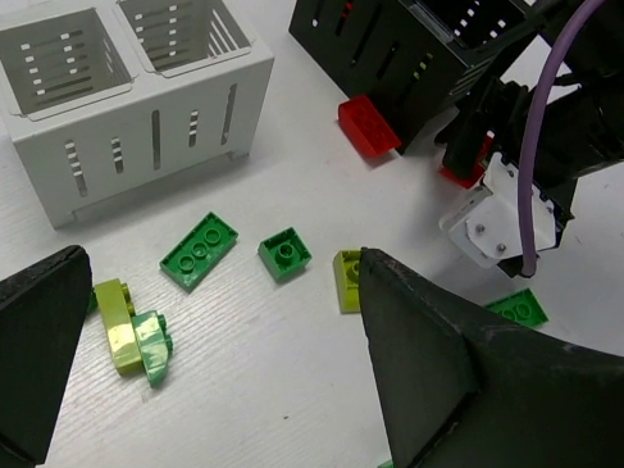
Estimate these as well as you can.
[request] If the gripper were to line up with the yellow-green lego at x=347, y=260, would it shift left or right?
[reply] right
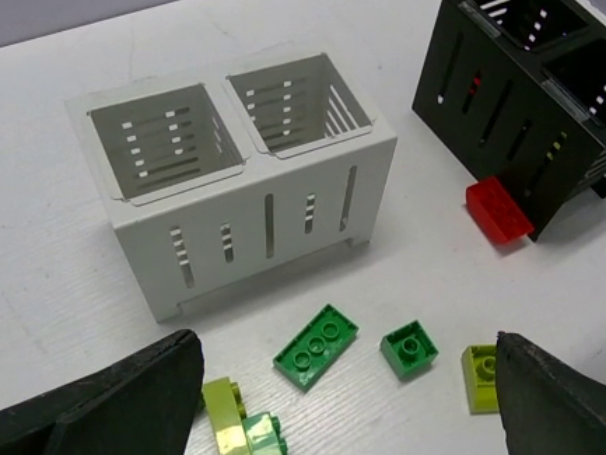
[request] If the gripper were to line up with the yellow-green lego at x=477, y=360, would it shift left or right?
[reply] right
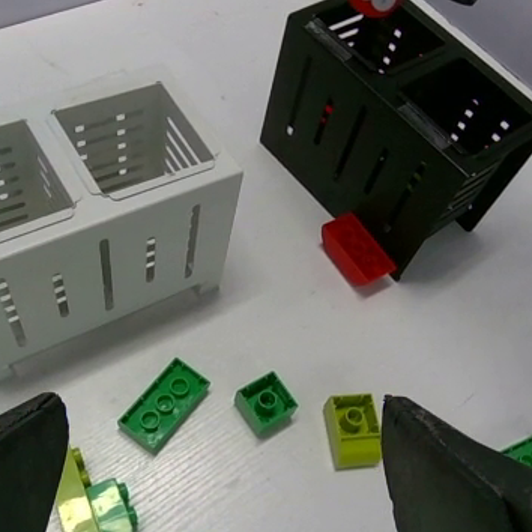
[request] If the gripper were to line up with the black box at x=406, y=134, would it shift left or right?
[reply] right
